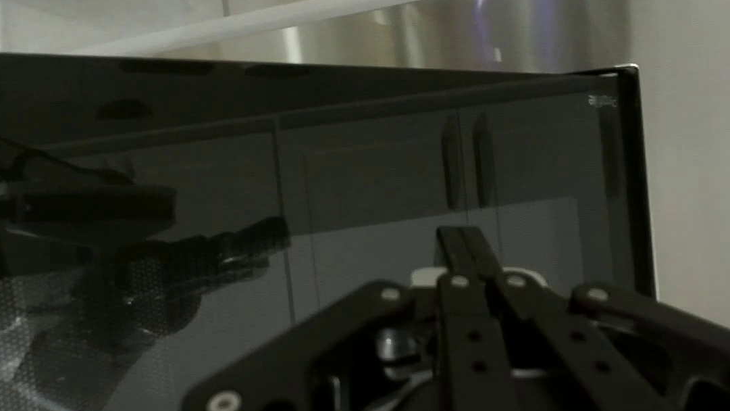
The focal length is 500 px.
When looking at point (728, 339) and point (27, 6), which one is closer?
point (728, 339)

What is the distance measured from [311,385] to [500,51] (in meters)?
0.347

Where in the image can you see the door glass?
[370,164]

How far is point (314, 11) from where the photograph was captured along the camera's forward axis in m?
0.434

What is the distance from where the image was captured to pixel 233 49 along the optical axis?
449 millimetres

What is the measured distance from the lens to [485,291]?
0.414ft

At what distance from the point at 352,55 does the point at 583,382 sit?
36.8 centimetres

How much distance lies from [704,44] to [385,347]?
36.0 centimetres

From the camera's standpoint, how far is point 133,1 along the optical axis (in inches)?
46.85

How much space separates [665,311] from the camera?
11.2 centimetres

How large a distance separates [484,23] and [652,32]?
11.9 cm

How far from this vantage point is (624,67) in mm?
362

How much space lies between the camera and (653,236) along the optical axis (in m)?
0.379

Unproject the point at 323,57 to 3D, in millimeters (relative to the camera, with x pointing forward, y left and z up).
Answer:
(422, 36, 126)

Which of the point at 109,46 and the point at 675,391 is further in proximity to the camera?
the point at 109,46

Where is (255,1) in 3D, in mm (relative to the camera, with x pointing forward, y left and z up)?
(1102, 243, 453)

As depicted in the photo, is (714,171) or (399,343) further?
(714,171)

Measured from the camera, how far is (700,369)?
0.100 m
